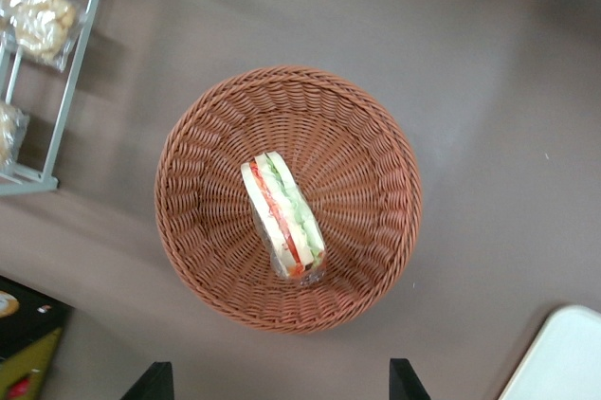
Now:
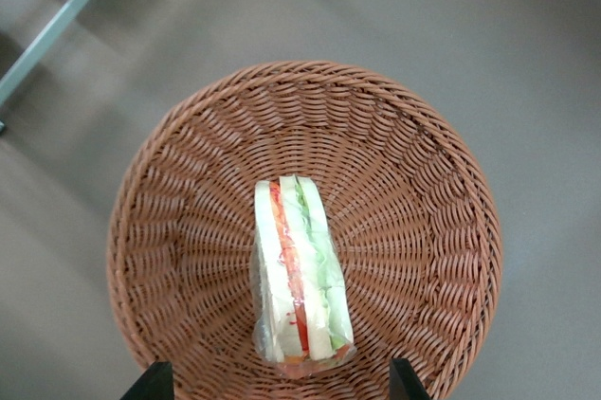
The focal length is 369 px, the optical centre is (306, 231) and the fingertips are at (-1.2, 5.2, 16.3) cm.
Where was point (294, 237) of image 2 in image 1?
[275, 197]
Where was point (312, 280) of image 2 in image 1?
[292, 220]
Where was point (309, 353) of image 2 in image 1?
[301, 263]
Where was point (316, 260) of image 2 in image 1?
[291, 207]
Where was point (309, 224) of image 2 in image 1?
[282, 185]
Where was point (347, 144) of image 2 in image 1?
[294, 117]
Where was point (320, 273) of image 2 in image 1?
[296, 214]
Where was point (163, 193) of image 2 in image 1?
[182, 192]
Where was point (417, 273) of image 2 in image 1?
[370, 192]
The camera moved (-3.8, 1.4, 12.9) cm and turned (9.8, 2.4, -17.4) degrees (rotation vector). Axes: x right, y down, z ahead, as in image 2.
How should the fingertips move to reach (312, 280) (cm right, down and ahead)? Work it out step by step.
Match in image 1: (292, 220)
Lens distortion: small
Without the rotation = (292, 220) rotated by (-9.8, -2.4, 17.4) degrees = (271, 276)
Shift in x = 271 − 312 = -41 px
Pixels from centre = 271 − 306 = -35 px
Depth = (focal length × move right − pixels from centre × move ahead) / shift = (369 × (-3.8) − (-35) × 12.9) / (-41) = (-1402.2 − (-451.5)) / (-41) = -950.7 / (-41) = 23.2 cm
Right of the camera = (x − centre x) × depth / focal length = (312 − 306) × 23.2 / 369 = 0.4 cm
Down from the camera = (y − centre y) × depth / focal length = (280 − 231) × 23.2 / 369 = 3.1 cm
From the fingertips = (right, down, depth) − fingertips = (0.4, 3.1, 23.2) − (-1.2, 5.2, 16.3) = (1.6, -2.1, 6.9) cm
Between the fingers? no
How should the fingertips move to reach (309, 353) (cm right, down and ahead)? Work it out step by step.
Match in image 1: (301, 263)
Lens distortion: small
Without the rotation = (301, 263) rotated by (-9.8, -2.4, 17.4) degrees = (266, 322)
Shift in x = 266 − 309 = -43 px
Pixels from centre = 266 − 306 = -40 px
Depth = (focal length × move right − pixels from centre × move ahead) / shift = (369 × (-3.8) − (-40) × 12.9) / (-43) = (-1402.2 − (-516)) / (-43) = -886.2 / (-43) = 20.6 cm
Right of the camera = (x − centre x) × depth / focal length = (309 − 306) × 20.6 / 369 = 0.2 cm
Down from the camera = (y − centre y) × depth / focal length = (353 − 231) × 20.6 / 369 = 6.8 cm
From the fingertips = (right, down, depth) − fingertips = (0.2, 6.8, 20.6) − (-1.2, 5.2, 16.3) = (1.4, 1.6, 4.3) cm
Between the fingers? no
